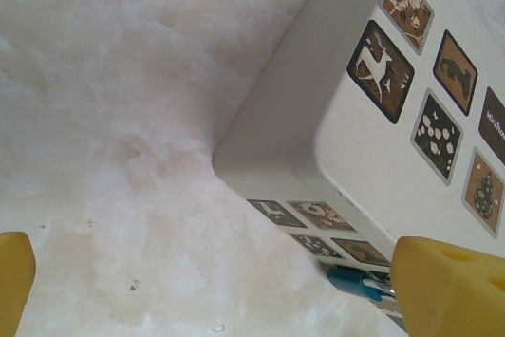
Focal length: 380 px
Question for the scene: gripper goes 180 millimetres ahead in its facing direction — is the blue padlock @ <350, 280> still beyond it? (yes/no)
no
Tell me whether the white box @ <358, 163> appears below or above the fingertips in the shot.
above
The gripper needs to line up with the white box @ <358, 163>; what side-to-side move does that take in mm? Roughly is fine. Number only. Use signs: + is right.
62
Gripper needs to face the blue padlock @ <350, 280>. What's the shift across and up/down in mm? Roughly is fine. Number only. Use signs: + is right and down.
[85, 117]
